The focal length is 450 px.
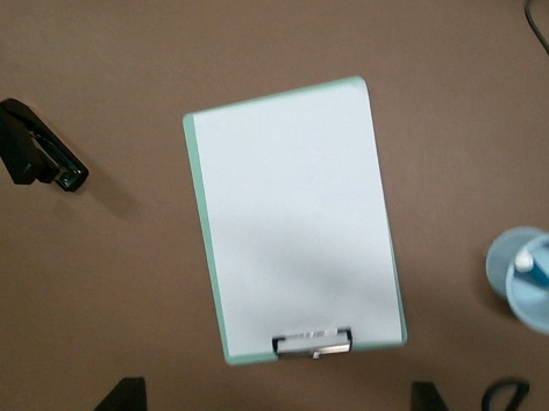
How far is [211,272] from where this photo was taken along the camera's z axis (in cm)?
55.4

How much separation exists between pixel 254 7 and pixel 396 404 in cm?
49.3

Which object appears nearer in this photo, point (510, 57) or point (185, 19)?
point (510, 57)

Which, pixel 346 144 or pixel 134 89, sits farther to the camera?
pixel 134 89

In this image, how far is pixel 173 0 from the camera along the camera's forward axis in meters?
0.57

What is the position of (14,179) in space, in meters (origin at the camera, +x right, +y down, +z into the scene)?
(-0.285, -0.028, 0.519)

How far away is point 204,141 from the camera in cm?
55.7

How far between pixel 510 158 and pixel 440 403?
0.42 meters

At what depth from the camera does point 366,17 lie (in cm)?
50.9

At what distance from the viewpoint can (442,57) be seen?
1.603ft

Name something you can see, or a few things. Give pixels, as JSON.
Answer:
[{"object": "blue marker", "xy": [532, 269]}]

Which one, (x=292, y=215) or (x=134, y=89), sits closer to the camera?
(x=292, y=215)

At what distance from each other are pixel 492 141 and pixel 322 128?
7.40 inches

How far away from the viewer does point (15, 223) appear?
2.042 ft

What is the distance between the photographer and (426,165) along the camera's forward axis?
1.616ft

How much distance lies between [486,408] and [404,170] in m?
0.28

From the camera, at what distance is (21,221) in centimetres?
62.0

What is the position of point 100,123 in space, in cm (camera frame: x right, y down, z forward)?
(-21.8, -10.3, 59.1)
